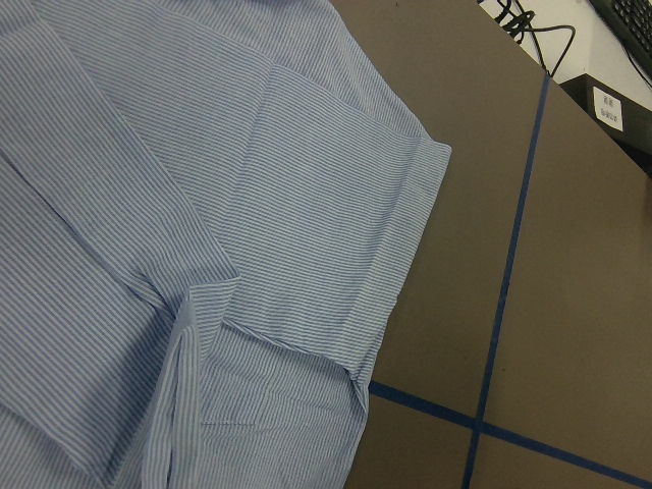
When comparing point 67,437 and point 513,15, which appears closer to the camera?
point 67,437

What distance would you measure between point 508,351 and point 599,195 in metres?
0.266

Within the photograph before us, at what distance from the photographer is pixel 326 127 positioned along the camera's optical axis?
362 millimetres

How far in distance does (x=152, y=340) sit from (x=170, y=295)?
0.027m

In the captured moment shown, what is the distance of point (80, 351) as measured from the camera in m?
0.253

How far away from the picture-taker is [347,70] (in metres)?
0.383

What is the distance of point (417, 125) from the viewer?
41.8 centimetres

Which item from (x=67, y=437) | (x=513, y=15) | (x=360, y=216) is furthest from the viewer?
(x=513, y=15)

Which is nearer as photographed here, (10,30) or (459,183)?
(10,30)

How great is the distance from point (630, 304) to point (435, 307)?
35.0 cm

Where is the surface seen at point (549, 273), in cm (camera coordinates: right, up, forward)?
(24.0, -2.8, 51.0)

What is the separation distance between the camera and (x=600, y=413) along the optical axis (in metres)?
0.538

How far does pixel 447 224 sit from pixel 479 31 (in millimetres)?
215

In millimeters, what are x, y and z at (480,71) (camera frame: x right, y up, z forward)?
(156, 178, 482)

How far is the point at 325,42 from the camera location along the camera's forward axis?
0.372 m

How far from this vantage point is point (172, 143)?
11.62 inches

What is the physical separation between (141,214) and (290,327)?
119mm

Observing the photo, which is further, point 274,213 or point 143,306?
point 274,213

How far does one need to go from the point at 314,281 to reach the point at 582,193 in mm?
399

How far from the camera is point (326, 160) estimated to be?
0.359 m

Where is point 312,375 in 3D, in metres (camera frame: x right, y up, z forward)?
(-0.010, -0.090, 0.334)

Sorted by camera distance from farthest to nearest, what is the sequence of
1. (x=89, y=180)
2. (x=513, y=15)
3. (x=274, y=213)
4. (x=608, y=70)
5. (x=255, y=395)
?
(x=608, y=70), (x=513, y=15), (x=274, y=213), (x=255, y=395), (x=89, y=180)

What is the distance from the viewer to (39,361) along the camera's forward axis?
242mm
